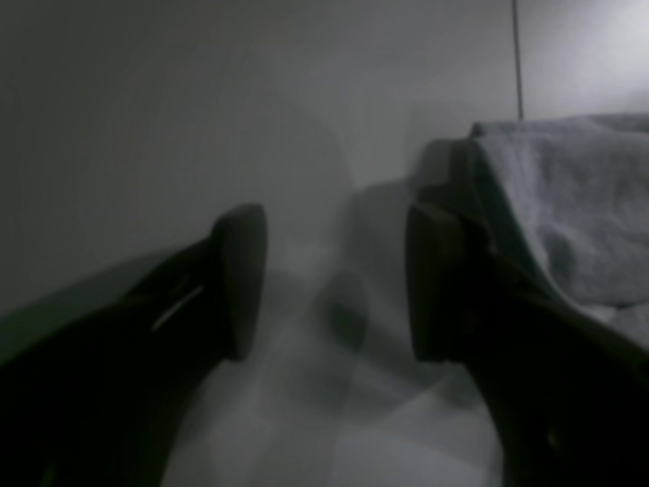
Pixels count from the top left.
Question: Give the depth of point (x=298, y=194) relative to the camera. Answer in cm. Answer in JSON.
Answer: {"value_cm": 12.7}

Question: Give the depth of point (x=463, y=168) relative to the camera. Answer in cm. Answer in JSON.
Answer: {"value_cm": 13.9}

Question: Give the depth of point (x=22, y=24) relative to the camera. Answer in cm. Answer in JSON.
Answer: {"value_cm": 11.0}

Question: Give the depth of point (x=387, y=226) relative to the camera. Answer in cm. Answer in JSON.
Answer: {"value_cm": 13.4}

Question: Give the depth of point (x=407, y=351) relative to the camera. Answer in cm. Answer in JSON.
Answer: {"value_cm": 13.8}

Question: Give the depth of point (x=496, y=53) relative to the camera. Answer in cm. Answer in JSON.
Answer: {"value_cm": 14.1}

